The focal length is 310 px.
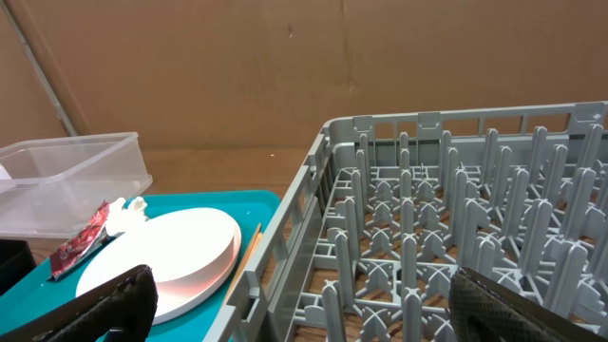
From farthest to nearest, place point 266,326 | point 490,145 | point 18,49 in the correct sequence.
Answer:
point 18,49 > point 490,145 > point 266,326

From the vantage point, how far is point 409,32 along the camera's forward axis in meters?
0.504

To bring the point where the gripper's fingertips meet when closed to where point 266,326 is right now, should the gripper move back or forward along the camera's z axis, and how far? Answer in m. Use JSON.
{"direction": "forward", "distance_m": 0.138}

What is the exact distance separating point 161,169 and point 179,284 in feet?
1.471

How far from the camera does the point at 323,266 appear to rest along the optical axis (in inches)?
13.29

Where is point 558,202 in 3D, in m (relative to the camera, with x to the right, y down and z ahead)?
(0.305, 0.039, 0.362)

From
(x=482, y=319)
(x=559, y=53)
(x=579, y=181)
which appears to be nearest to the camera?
(x=482, y=319)

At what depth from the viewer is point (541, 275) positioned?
0.271 meters

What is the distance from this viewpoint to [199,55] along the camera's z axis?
0.651 meters

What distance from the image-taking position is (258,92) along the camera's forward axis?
2.124ft

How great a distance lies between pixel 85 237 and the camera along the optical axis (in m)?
0.424

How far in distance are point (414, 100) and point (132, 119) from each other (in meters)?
0.697

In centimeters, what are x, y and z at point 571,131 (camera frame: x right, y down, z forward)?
(34.6, -4.9, 39.1)

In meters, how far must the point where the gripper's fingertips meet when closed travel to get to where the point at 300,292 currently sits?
0.214

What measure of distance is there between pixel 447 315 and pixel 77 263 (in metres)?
0.442

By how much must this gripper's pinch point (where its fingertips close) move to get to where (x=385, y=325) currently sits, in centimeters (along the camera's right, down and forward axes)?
(7.0, 9.5, 16.0)

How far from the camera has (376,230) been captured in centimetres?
33.6

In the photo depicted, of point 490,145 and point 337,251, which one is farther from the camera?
point 490,145

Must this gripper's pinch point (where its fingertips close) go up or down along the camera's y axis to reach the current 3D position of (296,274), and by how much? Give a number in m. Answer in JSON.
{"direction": "down", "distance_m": 0.061}

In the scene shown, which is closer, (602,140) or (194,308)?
(194,308)

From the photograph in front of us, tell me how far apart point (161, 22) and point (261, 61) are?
0.239 meters

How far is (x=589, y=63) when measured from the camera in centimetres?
45.0

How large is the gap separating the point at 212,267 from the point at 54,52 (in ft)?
2.732

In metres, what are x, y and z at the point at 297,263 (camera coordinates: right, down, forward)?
(-0.003, 0.088, 0.288)

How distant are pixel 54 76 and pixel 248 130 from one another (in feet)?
1.939

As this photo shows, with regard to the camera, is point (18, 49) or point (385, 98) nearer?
point (385, 98)

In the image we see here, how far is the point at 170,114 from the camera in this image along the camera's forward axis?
0.756 m
